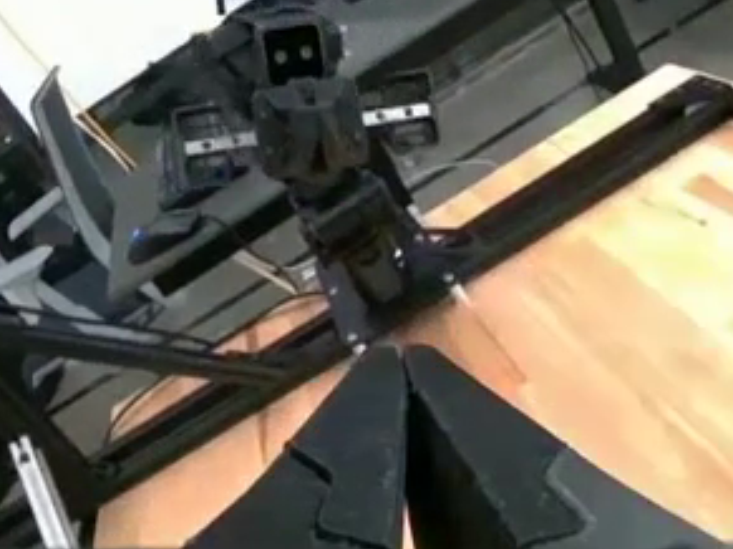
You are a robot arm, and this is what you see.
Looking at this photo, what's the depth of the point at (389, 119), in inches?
approximately 23.0 in
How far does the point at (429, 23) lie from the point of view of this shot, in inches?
approximately 44.2 in
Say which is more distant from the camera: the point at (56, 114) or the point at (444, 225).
the point at (56, 114)
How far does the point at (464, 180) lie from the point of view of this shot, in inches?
approximately 124.9 in
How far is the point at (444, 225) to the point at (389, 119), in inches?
approximately 14.1 in
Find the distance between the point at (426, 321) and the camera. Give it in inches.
approximately 30.9 in
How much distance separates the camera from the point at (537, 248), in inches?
approximately 31.0 in
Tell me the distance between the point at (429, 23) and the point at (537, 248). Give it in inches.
approximately 18.6 in
